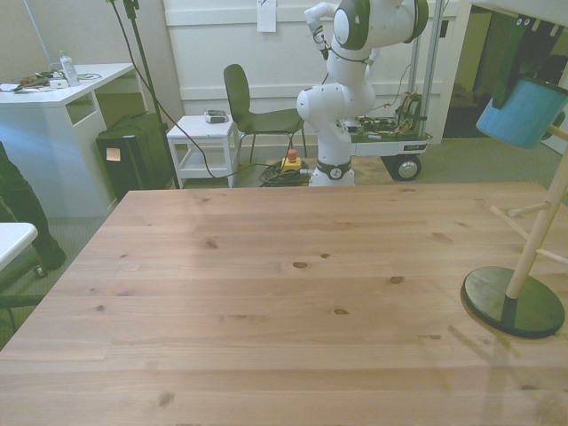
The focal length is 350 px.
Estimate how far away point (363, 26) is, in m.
0.727
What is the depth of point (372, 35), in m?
0.749
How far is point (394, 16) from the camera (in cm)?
73.4
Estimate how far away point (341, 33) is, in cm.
75.8
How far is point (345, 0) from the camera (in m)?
0.732
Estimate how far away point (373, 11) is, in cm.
72.1
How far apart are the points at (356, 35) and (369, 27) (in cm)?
3.1
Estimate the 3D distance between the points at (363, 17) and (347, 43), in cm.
6.2
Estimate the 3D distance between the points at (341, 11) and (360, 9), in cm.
4.7
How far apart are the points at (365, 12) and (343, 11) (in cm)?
4.7
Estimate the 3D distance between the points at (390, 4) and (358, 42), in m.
0.091
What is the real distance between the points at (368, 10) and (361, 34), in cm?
4.5
